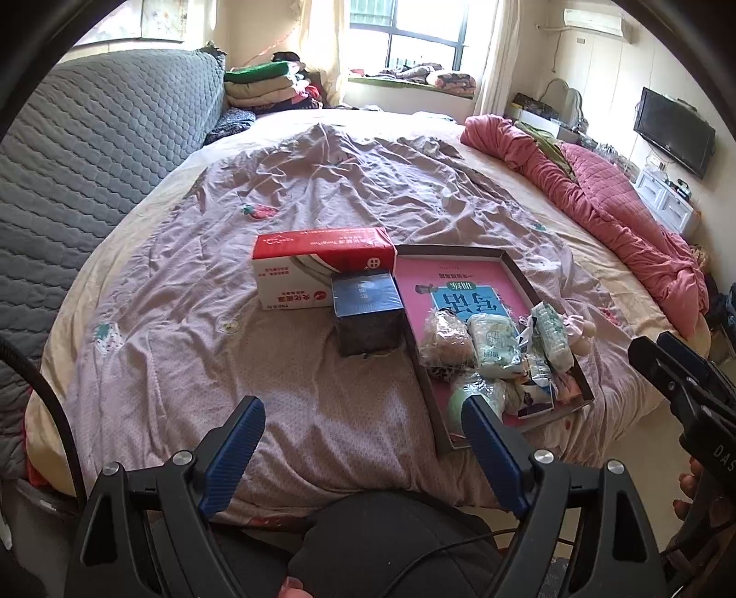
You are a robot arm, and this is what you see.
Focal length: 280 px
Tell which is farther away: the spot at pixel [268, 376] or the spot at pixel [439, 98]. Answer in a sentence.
The spot at pixel [439, 98], it's more distant.

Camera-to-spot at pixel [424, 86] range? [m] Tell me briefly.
Close to 2.140 m.

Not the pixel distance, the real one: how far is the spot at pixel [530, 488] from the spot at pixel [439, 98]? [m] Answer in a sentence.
It comes to 3.354 m.

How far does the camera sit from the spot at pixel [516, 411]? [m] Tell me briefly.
Roughly 0.273 m.

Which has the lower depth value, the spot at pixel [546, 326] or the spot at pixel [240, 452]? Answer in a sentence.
That's the spot at pixel [240, 452].

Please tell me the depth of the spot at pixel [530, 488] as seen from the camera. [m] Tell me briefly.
Approximately 0.059 m.

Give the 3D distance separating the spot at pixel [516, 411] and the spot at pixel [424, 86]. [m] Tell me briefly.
Estimated: 3.200 m.

